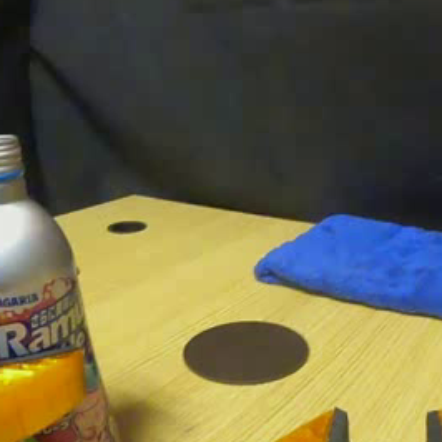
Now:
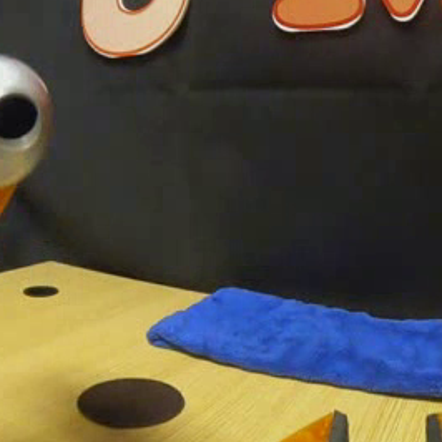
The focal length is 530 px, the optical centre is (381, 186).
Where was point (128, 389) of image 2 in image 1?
[241, 335]
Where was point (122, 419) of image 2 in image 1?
[237, 372]
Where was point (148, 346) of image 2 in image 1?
[257, 283]
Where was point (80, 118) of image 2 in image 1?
[165, 40]
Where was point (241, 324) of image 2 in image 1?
[360, 256]
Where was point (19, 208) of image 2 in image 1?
[96, 138]
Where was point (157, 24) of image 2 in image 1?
out of view
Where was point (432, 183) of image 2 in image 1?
out of view
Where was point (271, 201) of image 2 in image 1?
[391, 123]
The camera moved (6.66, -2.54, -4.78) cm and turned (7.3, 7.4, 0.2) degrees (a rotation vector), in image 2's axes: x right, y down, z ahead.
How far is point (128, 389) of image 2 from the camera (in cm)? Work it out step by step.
Match in image 1: (241, 335)
Lens distortion: too large to triangulate
Depth by eye ≈ 40.1 cm
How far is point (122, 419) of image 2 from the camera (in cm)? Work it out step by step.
Match in image 1: (237, 372)
Lens distortion: too large to triangulate
Depth by eye ≈ 34.9 cm
